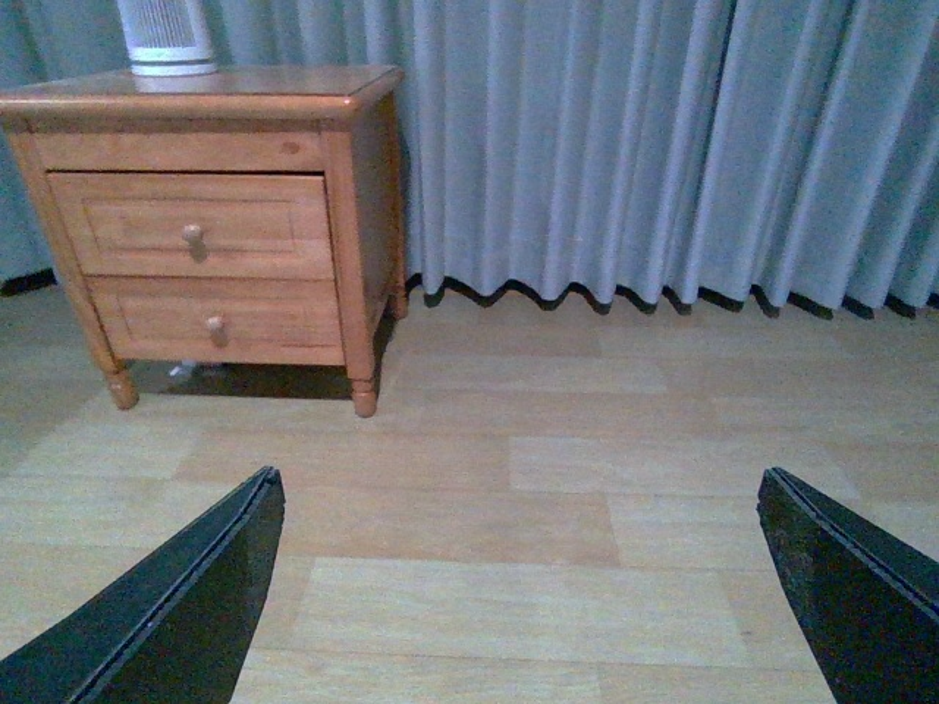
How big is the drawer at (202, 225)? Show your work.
Physical span ≈ 35.6 cm
Opposite edges: (65, 223), (328, 227)
Span in pixels = sqrt((328 - 65)^2 + (227 - 223)^2) = 263 px
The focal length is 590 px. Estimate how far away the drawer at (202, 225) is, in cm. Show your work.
Distance = focal length * physical span / span in pixels = 590 * 35.6 / 263 = 79.9 cm
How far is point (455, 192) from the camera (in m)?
1.142
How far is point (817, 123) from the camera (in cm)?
104.4
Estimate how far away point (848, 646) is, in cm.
8.1
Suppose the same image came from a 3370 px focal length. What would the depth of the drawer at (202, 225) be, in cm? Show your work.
Distance = focal length * physical span / span in pixels = 3370 * 35.6 / 263 = 456.2 cm
